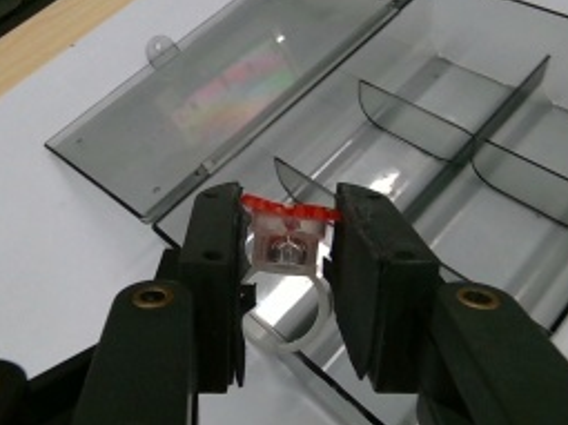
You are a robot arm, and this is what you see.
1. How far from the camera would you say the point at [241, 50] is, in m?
approx. 0.293 m
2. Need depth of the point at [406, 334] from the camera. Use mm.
approx. 79 mm
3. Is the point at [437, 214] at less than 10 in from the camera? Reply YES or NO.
YES
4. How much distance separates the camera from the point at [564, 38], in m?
approx. 0.216 m
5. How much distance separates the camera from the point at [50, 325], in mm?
approx. 208 mm
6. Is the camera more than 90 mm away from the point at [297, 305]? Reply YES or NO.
YES
